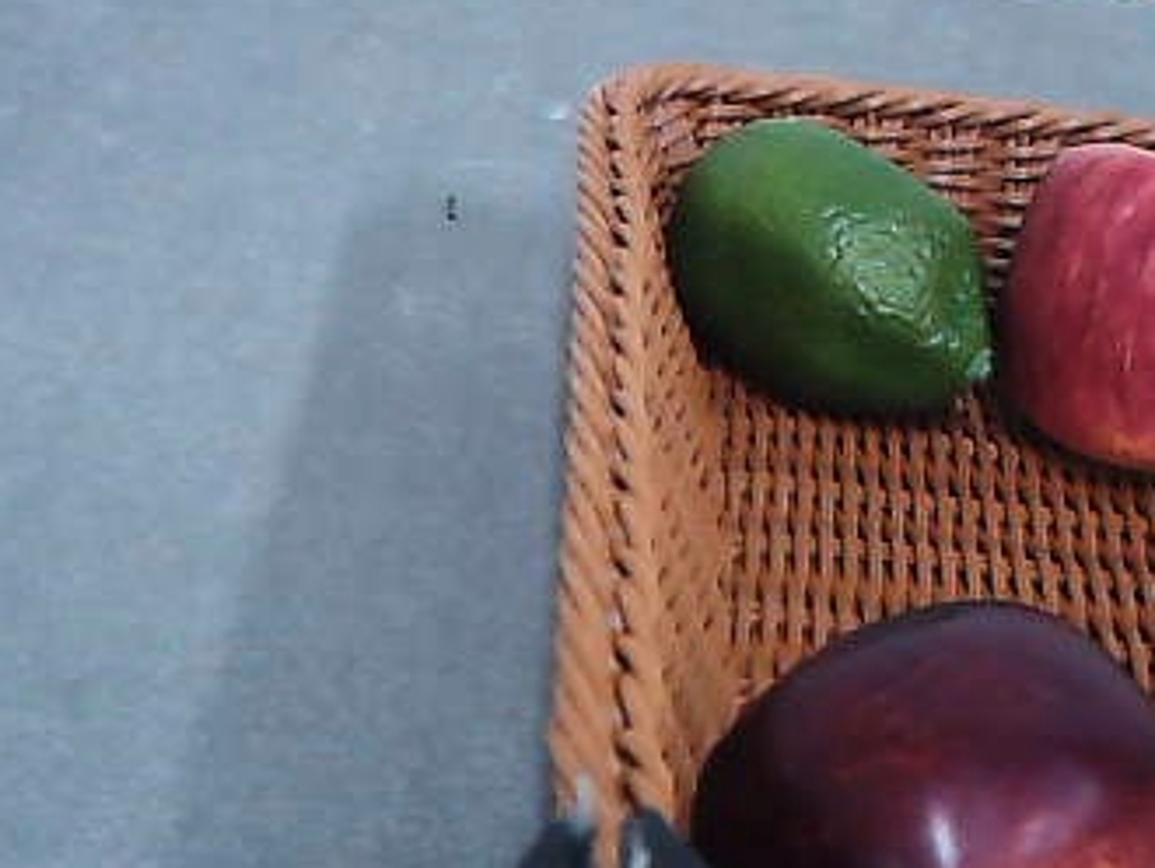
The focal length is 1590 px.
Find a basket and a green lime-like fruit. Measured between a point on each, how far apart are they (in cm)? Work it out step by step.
Basket: at (736, 526), depth ≈ 33.3 cm
Green lime-like fruit: at (824, 271), depth ≈ 34.6 cm
Gap in the image plane ≈ 5.9 cm
Depth gap = 34.6 − 33.3 = 1.3 cm
Total distance = √(gap in the image plane² + depth gap²) = √(5.9² + 1.3²) = 6.0 cm
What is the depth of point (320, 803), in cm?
27.4
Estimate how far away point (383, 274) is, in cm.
42.6
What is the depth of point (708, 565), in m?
0.303
